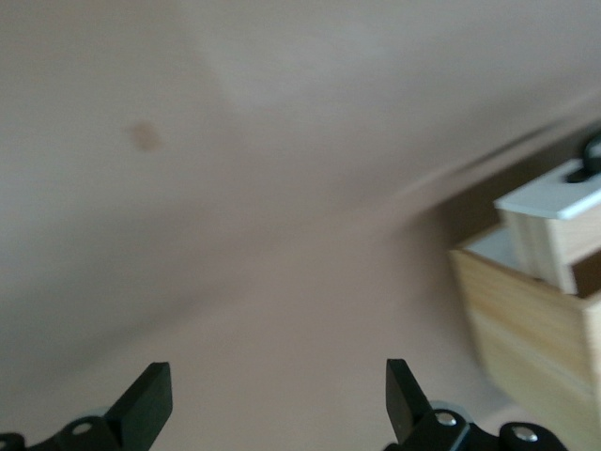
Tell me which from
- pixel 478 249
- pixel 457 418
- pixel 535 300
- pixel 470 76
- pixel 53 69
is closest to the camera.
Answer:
pixel 457 418

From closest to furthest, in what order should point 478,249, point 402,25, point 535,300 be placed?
1. point 535,300
2. point 402,25
3. point 478,249

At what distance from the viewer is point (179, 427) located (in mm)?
490

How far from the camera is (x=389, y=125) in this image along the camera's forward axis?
46.0cm

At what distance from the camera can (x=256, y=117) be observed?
420mm

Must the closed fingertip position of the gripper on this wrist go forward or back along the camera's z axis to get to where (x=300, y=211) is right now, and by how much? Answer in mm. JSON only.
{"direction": "forward", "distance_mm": 294}

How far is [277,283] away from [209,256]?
0.094 metres

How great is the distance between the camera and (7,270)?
0.395 metres

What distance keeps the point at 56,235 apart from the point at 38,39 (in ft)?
0.648

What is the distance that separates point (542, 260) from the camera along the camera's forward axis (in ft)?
1.280

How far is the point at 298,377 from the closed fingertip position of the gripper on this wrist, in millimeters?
381

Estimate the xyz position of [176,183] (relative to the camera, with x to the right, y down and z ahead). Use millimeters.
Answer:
(-146, -53, 416)

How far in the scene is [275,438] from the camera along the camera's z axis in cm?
53.2

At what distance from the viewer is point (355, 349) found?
0.528 meters

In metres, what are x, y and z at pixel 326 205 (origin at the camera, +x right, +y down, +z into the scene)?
(0.029, -0.031, 0.465)

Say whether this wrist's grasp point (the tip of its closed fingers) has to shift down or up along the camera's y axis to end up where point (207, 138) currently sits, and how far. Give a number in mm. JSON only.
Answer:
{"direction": "up", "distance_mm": 166}

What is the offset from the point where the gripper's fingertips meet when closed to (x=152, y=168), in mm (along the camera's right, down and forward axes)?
(-159, -131, 242)

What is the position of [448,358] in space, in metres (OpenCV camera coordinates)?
(0.230, 0.204, 0.574)

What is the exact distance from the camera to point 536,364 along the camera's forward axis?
45.6 centimetres

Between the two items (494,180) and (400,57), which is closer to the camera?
(400,57)

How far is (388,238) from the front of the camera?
0.497 m

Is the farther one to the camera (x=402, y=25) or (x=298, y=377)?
(x=298, y=377)

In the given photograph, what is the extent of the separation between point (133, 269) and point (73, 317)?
9.0 centimetres

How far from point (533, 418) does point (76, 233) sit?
2.569 ft

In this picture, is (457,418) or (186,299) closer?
(457,418)

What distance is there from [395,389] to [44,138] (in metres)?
0.417

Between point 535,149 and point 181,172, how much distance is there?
48.9cm
